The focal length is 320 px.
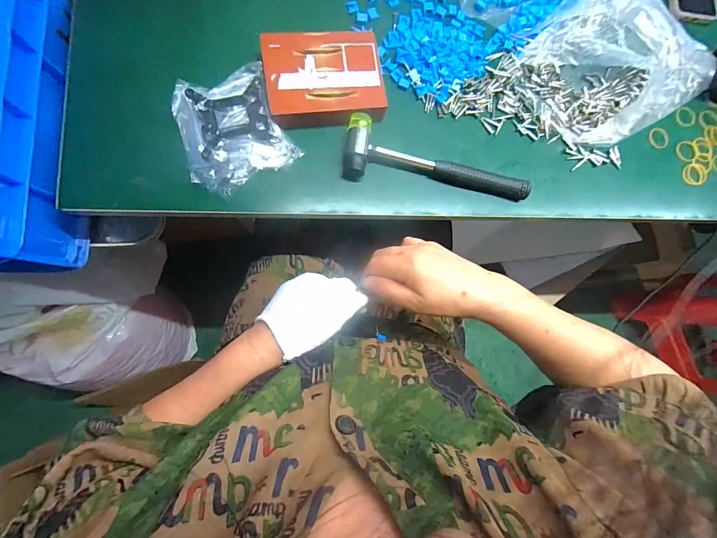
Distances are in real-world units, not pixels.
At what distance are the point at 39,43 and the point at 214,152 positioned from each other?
0.729ft

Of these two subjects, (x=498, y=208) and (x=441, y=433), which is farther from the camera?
(x=498, y=208)

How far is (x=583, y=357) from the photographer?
1.039ft

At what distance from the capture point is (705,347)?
54.78 inches

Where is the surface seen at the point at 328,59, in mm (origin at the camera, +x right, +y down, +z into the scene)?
(-36, -250, 383)

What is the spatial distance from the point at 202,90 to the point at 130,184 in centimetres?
13.8

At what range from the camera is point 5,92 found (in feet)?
1.02

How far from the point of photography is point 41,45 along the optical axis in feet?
1.16

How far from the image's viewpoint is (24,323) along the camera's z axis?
631mm

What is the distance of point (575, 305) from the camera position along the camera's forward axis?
1.31 m

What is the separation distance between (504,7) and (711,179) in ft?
1.32

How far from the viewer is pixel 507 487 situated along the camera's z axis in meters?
0.21

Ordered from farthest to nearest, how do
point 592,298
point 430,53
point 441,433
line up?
point 592,298
point 430,53
point 441,433

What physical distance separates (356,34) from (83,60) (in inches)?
12.18

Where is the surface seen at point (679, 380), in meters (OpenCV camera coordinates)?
(0.300, 0.104, 0.298)

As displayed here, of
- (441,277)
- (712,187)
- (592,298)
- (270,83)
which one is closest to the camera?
(441,277)

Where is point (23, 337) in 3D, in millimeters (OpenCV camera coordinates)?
(-689, 142, 657)

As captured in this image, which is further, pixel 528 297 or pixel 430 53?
pixel 430 53

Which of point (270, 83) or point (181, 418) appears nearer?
point (181, 418)

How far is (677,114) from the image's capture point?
0.49 meters

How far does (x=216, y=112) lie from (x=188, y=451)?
0.35 m

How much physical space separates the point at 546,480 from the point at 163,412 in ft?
1.15

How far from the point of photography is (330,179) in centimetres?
40.2
